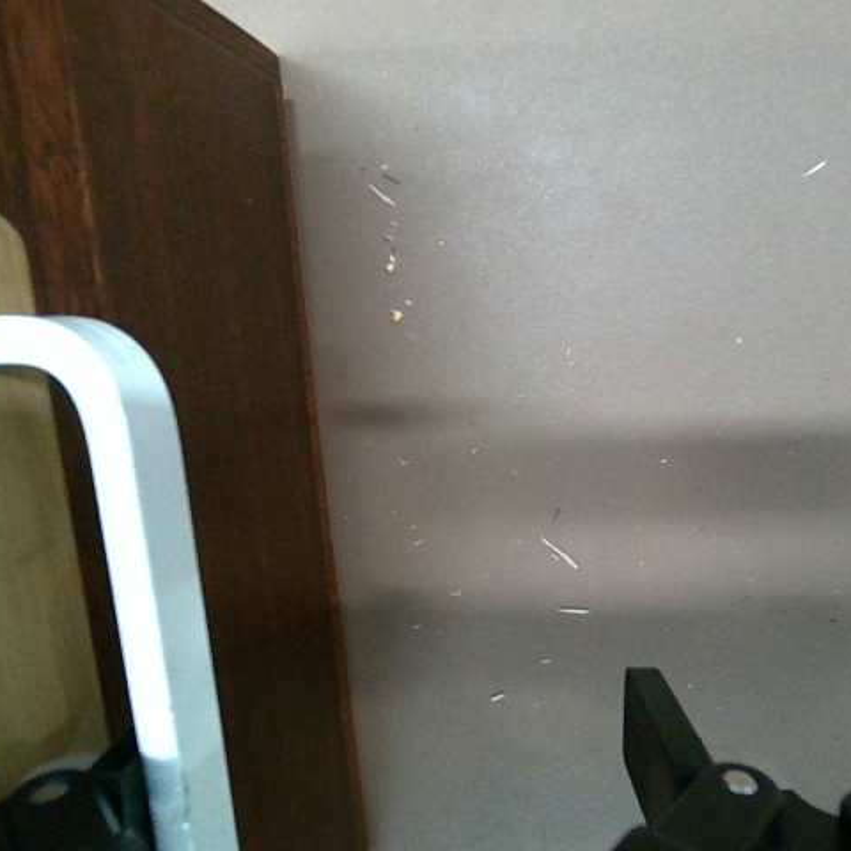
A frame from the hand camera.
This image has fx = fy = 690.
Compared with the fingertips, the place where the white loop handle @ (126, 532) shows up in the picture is higher.
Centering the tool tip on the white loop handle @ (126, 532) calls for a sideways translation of 4.4 centimetres left.
